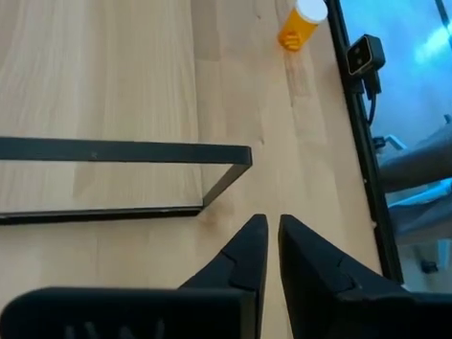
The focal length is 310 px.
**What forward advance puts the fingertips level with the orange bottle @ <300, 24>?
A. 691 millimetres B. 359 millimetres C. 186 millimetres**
B

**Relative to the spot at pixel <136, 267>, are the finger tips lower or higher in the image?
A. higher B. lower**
A

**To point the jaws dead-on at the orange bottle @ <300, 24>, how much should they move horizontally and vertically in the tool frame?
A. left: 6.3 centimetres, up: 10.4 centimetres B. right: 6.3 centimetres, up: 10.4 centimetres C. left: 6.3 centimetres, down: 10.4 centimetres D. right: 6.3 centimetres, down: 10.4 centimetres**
B

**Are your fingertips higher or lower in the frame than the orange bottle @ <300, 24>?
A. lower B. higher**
A

